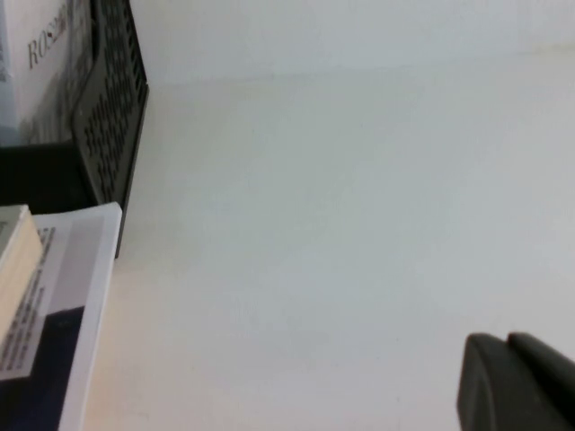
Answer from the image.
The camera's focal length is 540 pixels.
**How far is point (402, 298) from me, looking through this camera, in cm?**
34.1 centimetres.

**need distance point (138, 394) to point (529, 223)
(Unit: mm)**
286 millimetres.

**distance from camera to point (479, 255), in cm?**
36.8 centimetres.

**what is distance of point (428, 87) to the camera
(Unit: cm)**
54.6 centimetres.

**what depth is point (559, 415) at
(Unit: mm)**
83 millimetres.

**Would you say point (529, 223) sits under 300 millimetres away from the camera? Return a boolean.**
False

